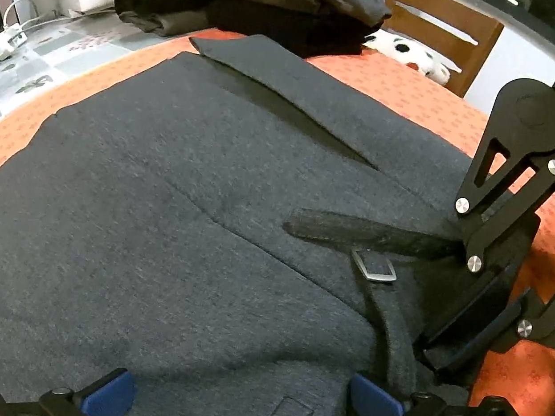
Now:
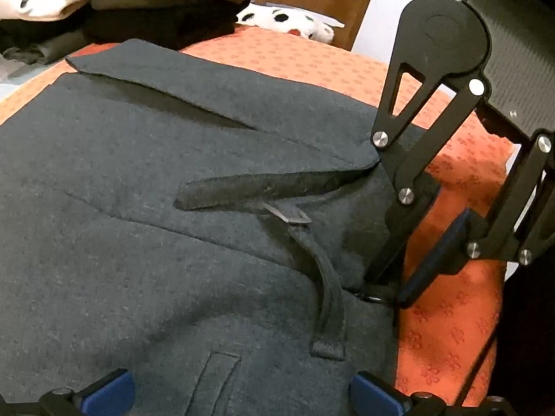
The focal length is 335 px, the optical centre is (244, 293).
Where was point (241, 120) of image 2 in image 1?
[365, 155]
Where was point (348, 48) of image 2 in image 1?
[461, 95]
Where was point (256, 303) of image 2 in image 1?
[343, 361]
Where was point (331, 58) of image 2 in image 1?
[451, 106]
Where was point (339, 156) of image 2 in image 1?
[453, 221]
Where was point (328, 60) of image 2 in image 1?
[448, 108]
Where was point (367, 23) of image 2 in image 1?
[482, 73]
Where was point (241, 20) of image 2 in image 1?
[365, 41]
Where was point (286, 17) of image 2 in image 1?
[407, 48]
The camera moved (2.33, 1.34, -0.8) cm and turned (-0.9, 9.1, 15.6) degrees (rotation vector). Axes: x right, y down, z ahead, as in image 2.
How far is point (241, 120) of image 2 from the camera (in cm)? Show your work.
Match in image 1: (365, 155)
Lens distortion: too large to triangulate
Depth by eye: about 22.4 cm
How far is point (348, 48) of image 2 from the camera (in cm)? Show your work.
Match in image 1: (461, 95)
Lens distortion: too large to triangulate
Depth by eye: about 78.1 cm
